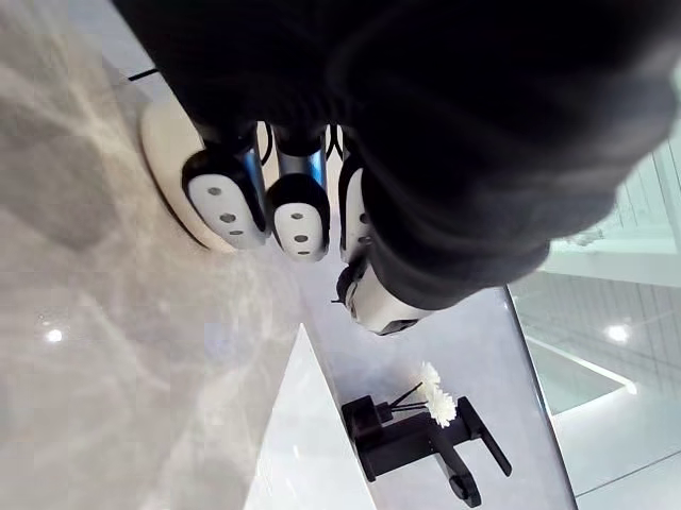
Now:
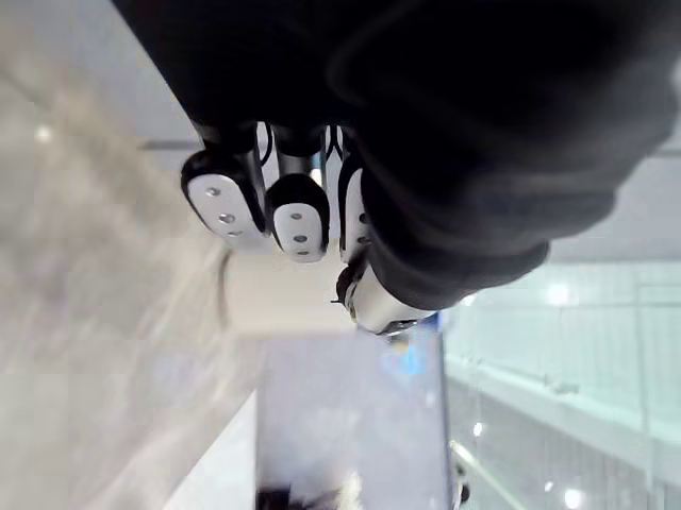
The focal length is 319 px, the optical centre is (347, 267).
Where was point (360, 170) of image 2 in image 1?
on the gripper
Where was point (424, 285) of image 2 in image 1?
on the gripper
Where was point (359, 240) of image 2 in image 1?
on the gripper
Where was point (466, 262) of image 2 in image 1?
on the gripper
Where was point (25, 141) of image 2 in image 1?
out of view
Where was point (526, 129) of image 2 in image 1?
on the gripper
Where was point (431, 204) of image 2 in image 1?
on the gripper
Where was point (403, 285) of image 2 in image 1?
on the gripper
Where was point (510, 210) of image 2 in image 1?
on the gripper
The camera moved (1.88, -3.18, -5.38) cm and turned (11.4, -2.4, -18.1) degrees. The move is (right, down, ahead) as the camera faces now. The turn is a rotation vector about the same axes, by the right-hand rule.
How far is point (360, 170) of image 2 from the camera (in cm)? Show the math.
Match in image 1: it moves with the camera, so can't triangulate
Estimated depth ≈ 8.2 cm
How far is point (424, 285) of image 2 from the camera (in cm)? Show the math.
Match in image 1: it moves with the camera, so can't triangulate
Estimated depth ≈ 6.8 cm
